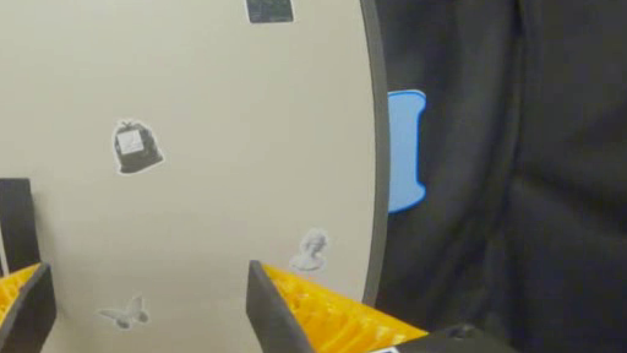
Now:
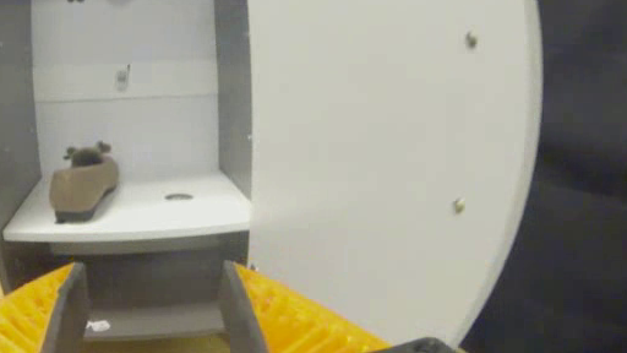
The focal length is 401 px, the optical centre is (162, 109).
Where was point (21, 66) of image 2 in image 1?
hidden
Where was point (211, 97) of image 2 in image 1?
hidden
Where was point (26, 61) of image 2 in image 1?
hidden
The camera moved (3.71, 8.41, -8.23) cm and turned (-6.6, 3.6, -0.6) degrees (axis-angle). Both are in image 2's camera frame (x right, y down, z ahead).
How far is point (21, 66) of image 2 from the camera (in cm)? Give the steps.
Match in image 1: hidden, so can't triangulate
Estimated depth ≈ 63.1 cm
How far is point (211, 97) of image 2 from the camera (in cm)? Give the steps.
Match in image 1: hidden, so can't triangulate
Estimated depth ≈ 75.9 cm
